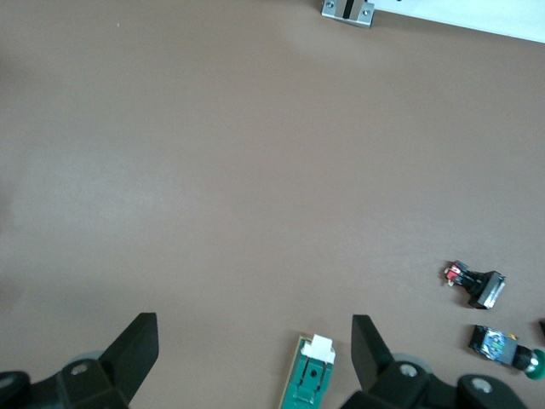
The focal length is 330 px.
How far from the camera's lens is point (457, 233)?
46.6 cm

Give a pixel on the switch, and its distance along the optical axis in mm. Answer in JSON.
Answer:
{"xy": [311, 380], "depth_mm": 389}

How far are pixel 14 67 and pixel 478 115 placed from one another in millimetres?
724

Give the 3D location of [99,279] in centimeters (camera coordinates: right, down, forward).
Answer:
(-24.5, 10.0, 45.7)

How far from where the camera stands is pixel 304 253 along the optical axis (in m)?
0.46

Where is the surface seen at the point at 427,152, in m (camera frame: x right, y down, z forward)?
(0.225, -0.082, 0.487)

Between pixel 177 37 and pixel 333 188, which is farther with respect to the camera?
pixel 177 37

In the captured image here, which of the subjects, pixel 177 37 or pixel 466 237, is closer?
pixel 466 237

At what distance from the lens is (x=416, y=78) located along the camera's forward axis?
50.9 centimetres

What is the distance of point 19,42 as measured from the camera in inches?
20.65

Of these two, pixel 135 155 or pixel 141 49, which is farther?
pixel 141 49

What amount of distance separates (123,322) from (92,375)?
391mm

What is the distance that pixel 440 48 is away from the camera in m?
0.52

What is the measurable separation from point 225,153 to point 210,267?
0.547 feet

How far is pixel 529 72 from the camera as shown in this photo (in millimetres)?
510

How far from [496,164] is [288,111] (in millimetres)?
319

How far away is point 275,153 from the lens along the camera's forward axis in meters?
0.49

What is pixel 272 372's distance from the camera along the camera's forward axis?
434 mm
